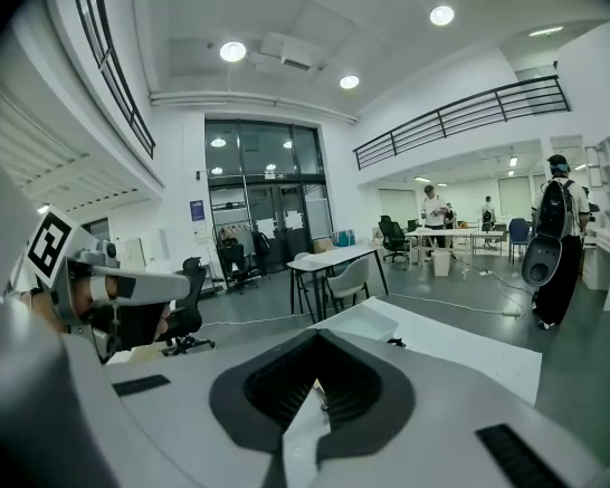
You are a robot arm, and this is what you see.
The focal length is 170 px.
Which is further off, the spot at pixel 315,401 or the spot at pixel 436,161? Answer in a sentence.
=> Depth comparison of the spot at pixel 315,401 and the spot at pixel 436,161: the farther is the spot at pixel 436,161.
What's the range from the camera to the spot at pixel 306,195? A rough figure will do. Answer in a sentence.
=> The spot at pixel 306,195 has a depth from the camera of 4.9 m.
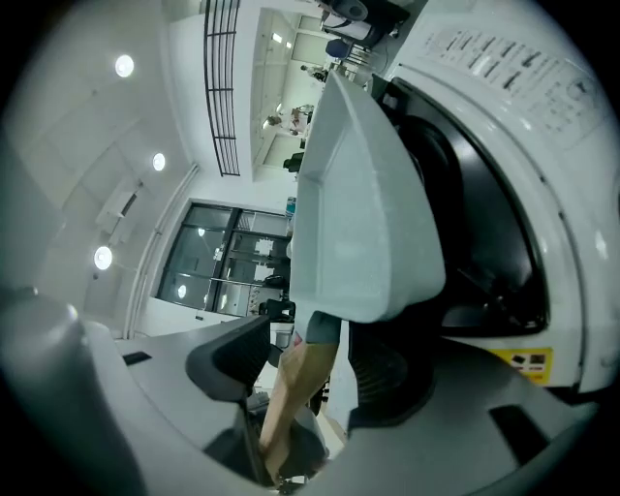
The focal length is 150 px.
Which is further off, the spot at pixel 244,281 or the spot at pixel 264,200? Answer in a sentence.
=> Depth comparison of the spot at pixel 244,281 and the spot at pixel 264,200: the farther is the spot at pixel 264,200.
What's the range from the camera to the spot at pixel 207,159? A rough figure will do. Answer in a sentence.
=> The spot at pixel 207,159 has a depth from the camera of 3.9 m.
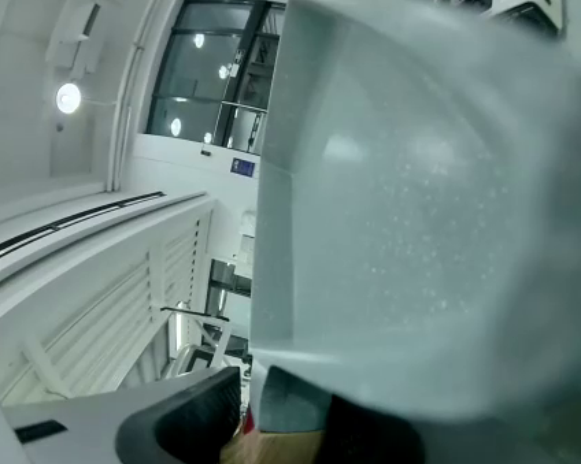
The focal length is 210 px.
Which is further off, the spot at pixel 232,293 or the spot at pixel 245,158? Answer in a sentence.
=> Depth comparison of the spot at pixel 232,293 and the spot at pixel 245,158: the farther is the spot at pixel 232,293.
What's the range from the camera to the spot at pixel 118,236? A rough figure will do. Answer in a sentence.
=> The spot at pixel 118,236 has a depth from the camera of 1.6 m.
